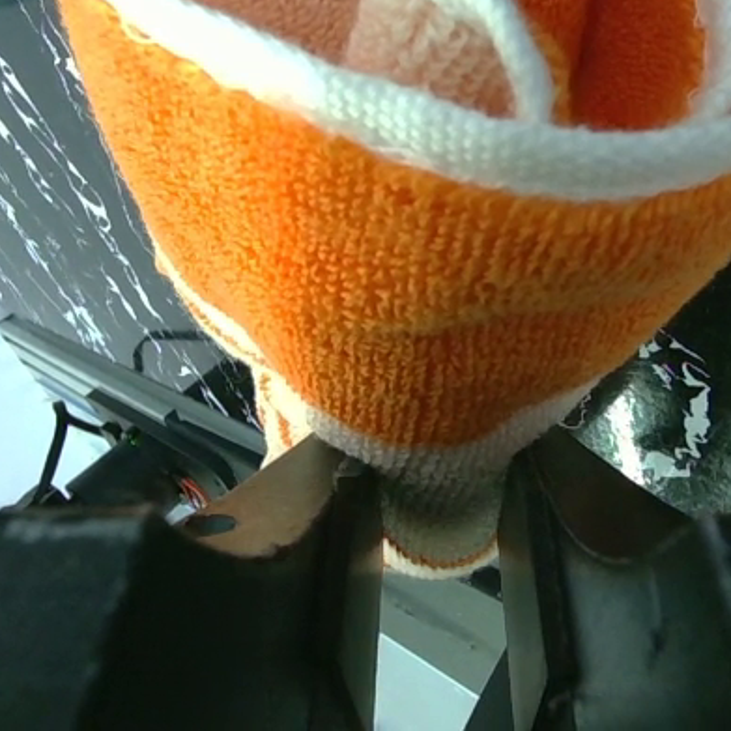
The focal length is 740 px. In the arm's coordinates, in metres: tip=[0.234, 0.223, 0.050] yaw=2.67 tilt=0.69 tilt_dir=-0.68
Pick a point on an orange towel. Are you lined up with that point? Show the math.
Orange towel: at (449, 34)
Going straight down, the gripper lands at: (555, 276)
Error right in the image ~ 0.019 m (measured parallel to the ground, though from here the point appears left of the landing spot)
Error up in the image ~ 0.085 m
Image right, in the arm's axes = (cos(yaw), sin(yaw)) = (cos(2.67), sin(2.67)) = (-0.891, 0.454)
Image up, in the arm's axes = (-sin(yaw), cos(yaw)) = (-0.454, -0.891)
Move = error right * image right + error up * image up = 0.019 * (-0.891, 0.454) + 0.085 * (-0.454, -0.891) = (-0.056, -0.067) m
Target = tip + move = (0.234, 0.223) + (-0.056, -0.067) = (0.178, 0.156) m
Distance to move = sqrt((-0.056)**2 + (-0.067)**2) = 0.087 m
Lined up (within 0.02 m)? 0.087 >= 0.02, so no
